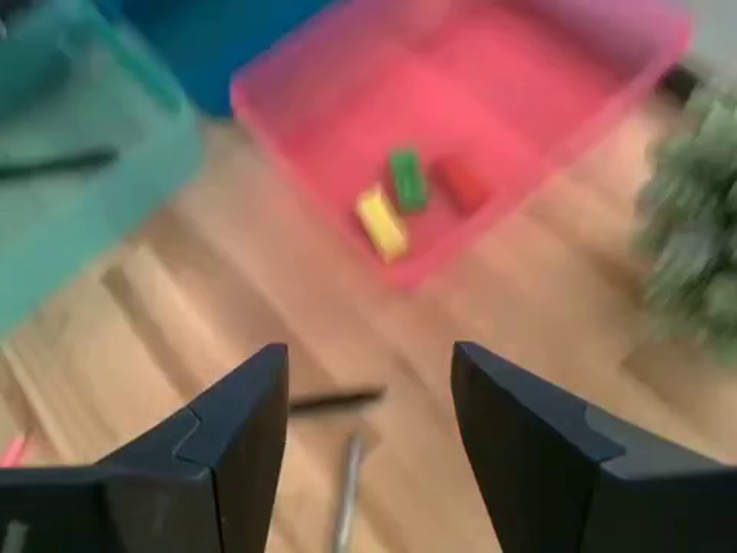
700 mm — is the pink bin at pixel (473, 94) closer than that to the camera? yes
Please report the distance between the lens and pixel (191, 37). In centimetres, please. about 45.1 cm
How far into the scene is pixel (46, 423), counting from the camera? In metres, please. about 0.331 m
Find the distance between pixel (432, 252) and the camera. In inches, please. about 14.1 in
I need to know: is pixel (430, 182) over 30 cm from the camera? yes
